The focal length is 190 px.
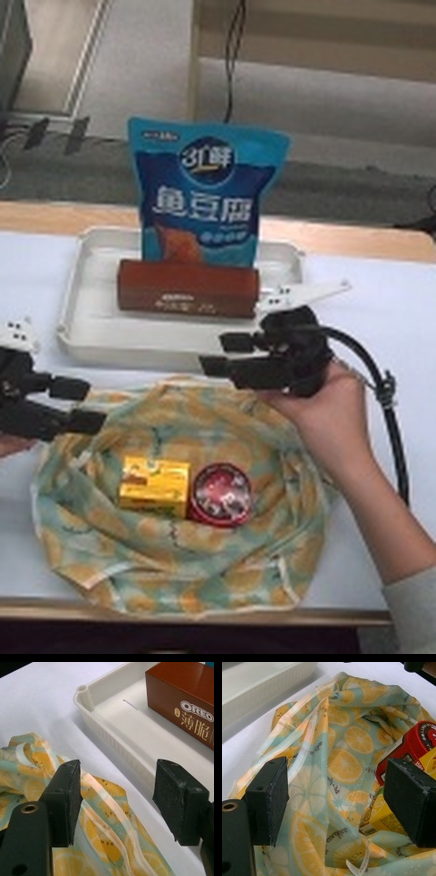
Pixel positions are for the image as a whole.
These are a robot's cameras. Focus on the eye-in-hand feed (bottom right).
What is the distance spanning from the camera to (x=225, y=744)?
0.612 feet

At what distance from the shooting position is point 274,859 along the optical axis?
119 millimetres

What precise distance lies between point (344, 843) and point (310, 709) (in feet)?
0.49

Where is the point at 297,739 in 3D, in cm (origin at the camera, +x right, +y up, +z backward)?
(-2.9, 2.6, -17.1)

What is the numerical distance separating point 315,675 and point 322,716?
0.20m

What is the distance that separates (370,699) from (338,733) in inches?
2.35

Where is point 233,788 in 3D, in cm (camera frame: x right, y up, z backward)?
(-6.2, -1.3, -12.2)

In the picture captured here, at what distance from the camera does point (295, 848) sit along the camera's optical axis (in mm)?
113

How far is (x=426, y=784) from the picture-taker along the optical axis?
0.08 m

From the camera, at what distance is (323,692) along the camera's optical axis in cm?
23.0

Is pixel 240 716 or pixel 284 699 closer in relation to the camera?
pixel 240 716

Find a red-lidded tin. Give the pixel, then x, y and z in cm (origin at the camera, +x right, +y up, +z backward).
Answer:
(423,738), at (9.3, 3.1, -19.8)

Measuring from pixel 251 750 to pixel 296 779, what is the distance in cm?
8.9

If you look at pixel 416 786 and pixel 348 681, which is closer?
pixel 416 786

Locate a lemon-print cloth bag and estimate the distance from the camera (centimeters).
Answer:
(342, 759), 23.7 centimeters

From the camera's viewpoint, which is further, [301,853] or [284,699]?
[284,699]

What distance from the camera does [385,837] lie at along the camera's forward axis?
0.15m

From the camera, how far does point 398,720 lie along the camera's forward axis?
0.940 feet

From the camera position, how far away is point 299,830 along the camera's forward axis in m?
0.11
